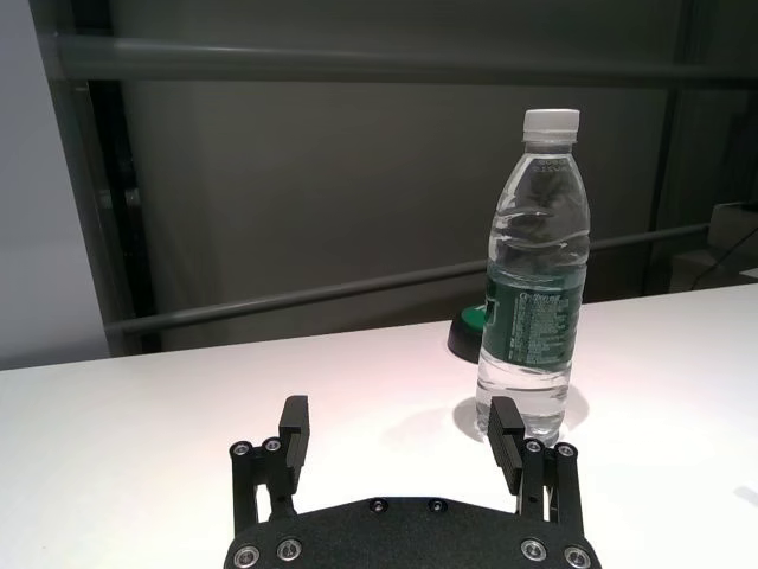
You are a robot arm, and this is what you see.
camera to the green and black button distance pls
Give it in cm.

approximately 44.0 cm

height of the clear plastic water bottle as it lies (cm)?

approximately 21.4 cm

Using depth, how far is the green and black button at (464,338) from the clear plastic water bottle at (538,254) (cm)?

approximately 17.7 cm

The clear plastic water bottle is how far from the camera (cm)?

approximately 27.7 cm

